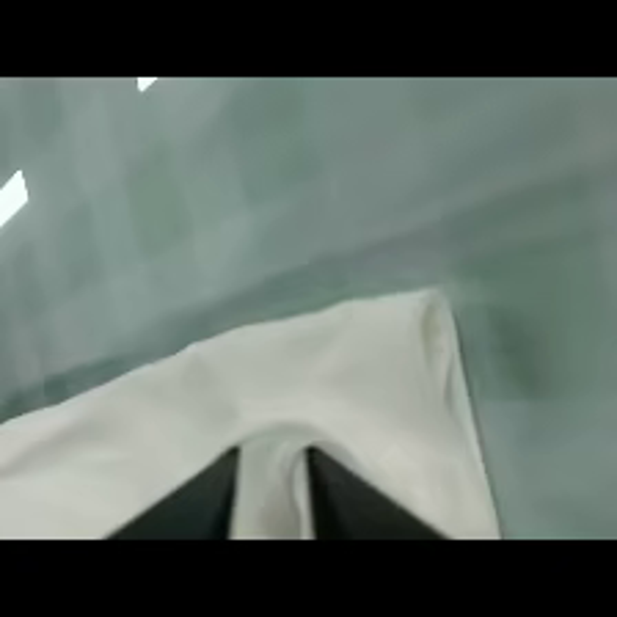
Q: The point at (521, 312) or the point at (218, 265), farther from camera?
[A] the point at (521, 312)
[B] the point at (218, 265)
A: B
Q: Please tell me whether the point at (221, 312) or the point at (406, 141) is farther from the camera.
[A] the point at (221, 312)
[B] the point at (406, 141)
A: A
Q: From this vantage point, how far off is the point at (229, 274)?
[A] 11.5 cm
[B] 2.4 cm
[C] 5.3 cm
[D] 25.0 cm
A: D
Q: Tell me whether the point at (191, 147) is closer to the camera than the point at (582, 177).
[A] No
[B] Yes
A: A
